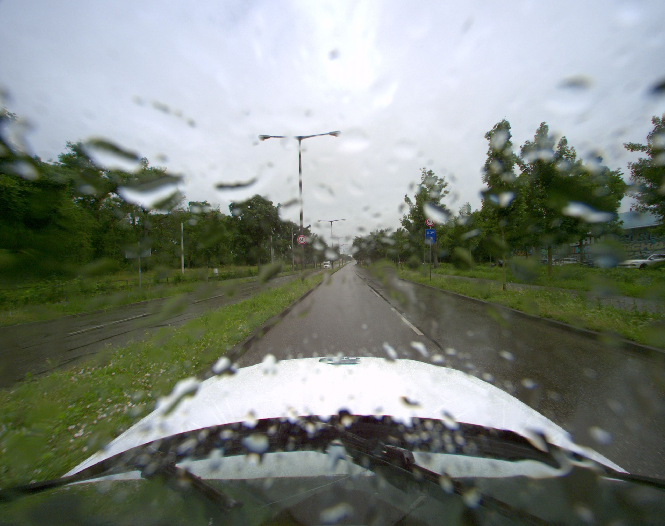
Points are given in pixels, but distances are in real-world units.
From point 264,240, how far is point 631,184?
36.6 meters

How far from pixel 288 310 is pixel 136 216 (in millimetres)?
36877

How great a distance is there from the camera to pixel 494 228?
16.3m

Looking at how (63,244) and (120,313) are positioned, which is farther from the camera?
(63,244)

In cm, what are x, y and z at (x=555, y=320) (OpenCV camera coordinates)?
(518, 132, 577)

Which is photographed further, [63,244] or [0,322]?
[63,244]

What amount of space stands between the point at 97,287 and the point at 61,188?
8.50 m

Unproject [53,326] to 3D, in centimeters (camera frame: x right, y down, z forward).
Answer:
(-1029, 231, 943)

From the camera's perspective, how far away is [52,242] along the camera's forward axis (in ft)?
77.0

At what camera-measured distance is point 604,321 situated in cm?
511

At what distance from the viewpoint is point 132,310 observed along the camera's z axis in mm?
12852

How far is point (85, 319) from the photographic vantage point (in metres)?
10.7

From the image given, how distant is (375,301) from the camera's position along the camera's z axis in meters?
9.55

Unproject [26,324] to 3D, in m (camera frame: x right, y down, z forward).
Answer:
(-10.24, 2.02, 8.55)

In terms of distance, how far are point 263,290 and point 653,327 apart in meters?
11.2

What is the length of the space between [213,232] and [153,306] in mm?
6941

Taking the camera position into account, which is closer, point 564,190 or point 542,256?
point 564,190

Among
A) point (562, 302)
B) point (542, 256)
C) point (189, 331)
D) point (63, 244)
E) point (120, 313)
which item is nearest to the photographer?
point (189, 331)

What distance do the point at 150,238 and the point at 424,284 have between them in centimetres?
4324

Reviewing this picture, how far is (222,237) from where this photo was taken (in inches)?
851

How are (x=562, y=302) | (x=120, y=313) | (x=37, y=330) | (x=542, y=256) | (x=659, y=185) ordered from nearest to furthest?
(x=562, y=302), (x=37, y=330), (x=120, y=313), (x=659, y=185), (x=542, y=256)

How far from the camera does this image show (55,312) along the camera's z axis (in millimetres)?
9724

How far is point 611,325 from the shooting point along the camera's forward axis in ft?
16.0
